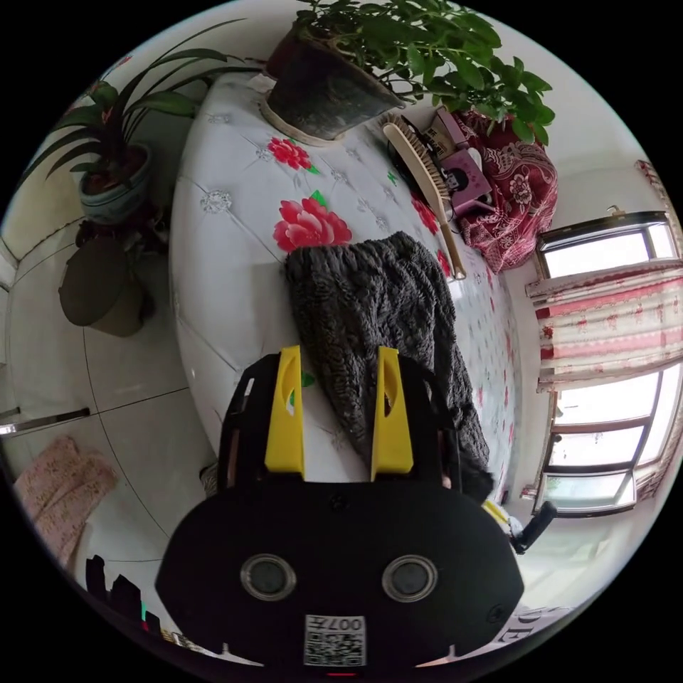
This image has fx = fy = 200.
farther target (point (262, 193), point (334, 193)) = point (334, 193)
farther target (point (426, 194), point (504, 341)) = point (504, 341)
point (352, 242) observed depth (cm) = 26.8
